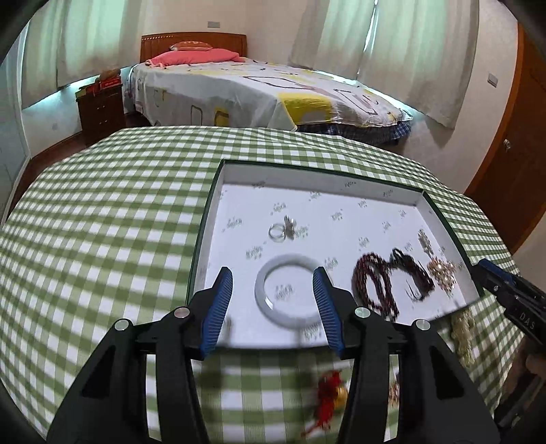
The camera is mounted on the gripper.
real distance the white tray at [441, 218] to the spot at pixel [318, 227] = 210 mm
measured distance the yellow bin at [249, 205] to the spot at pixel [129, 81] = No yellow bin in view
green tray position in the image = No green tray in this image
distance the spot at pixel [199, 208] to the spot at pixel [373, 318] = 210 mm
